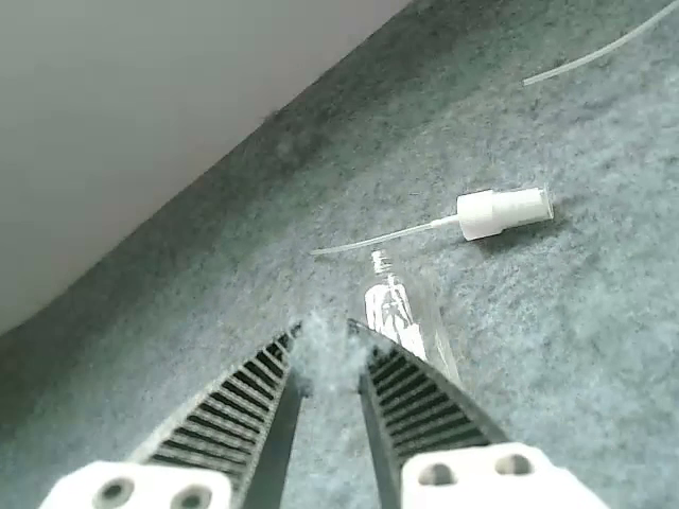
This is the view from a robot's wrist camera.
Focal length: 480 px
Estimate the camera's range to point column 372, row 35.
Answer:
42.1 centimetres
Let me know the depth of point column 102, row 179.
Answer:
46.6 centimetres
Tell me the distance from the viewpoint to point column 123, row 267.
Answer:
48.2 centimetres
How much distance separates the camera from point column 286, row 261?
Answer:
32.7 centimetres
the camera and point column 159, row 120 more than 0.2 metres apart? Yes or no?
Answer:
Yes
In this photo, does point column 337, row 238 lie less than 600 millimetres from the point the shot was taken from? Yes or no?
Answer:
Yes
